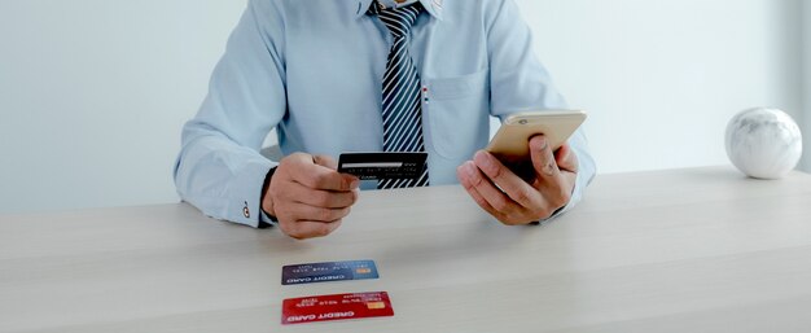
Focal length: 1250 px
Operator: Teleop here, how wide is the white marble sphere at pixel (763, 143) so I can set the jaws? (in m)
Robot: 0.092 m
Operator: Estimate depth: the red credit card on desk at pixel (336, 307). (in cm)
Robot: 103.5 cm
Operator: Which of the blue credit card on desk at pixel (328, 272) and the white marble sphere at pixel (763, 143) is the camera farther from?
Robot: The white marble sphere
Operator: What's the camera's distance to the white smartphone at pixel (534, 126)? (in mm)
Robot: 1122 mm
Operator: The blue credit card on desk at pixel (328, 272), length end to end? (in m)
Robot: 0.085 m
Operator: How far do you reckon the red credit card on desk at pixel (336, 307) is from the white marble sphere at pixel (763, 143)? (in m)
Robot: 0.683 m
